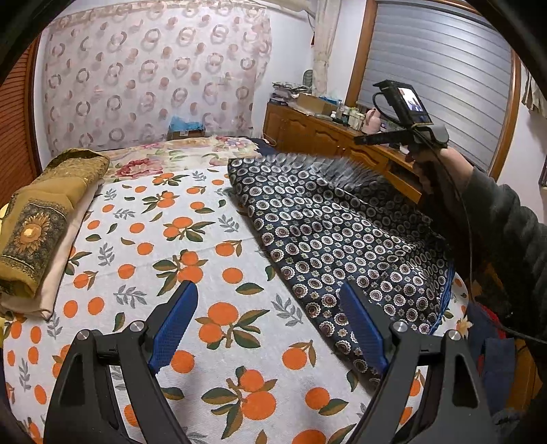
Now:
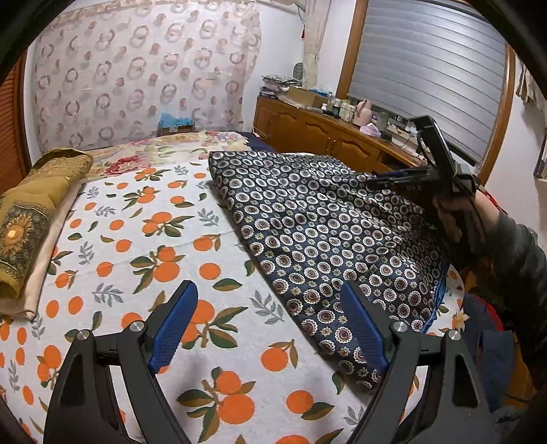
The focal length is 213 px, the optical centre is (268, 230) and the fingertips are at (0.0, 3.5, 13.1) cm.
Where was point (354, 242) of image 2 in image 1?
[366, 250]
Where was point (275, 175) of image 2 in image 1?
[292, 182]
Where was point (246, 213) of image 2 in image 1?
[266, 220]
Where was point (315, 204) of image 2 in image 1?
[330, 213]
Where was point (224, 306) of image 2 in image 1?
[247, 308]
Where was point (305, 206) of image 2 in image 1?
[321, 214]
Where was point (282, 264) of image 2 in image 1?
[301, 270]
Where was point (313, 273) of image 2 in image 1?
[329, 279]
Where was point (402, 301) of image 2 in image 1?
[411, 306]
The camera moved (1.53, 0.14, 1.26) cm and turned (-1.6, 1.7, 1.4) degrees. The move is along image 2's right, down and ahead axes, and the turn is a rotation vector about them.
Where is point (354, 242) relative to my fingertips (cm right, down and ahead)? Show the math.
In image 1: (366, 250)
Lens distortion: small
With the camera's turn undone = (366, 250) rotated by (1.6, -1.7, -1.4) degrees = (359, 242)
Shift in x = 359 - 354 = 5 px, too small to triangulate
Depth by eye ≈ 24.8 cm
Right of the camera ≈ 10.6 cm
Down from the camera ≈ 1.4 cm
Offset = (right, down, depth) - fingertips = (10.6, 1.4, 24.8) - (0.0, 3.5, 13.1) = (10.6, -2.1, 11.7) cm
Is that point where the fingertips would close? no
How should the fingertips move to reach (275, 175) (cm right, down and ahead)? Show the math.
In image 1: (292, 182)
Lens distortion: small
With the camera's turn undone = (292, 182) rotated by (1.6, -1.7, -1.4) degrees = (285, 175)
Shift in x = 285 - 275 = 10 px
Pixels from centre = 285 - 268 = 17 px
Depth = (focal length · move right - pixels from centre · move ahead) / shift = (213 · 1.53 - 17 · 1.26) / 10 = (325.89 - 21.42) / 10 = 304.47 / 10 = 30.4 cm
Right of the camera ≈ 0.9 cm
Down from the camera ≈ -8.1 cm
Offset = (right, down, depth) - fingertips = (0.9, -8.1, 30.4) - (0.0, 3.5, 13.1) = (0.9, -11.6, 17.3) cm
Is that point where the fingertips would close? no
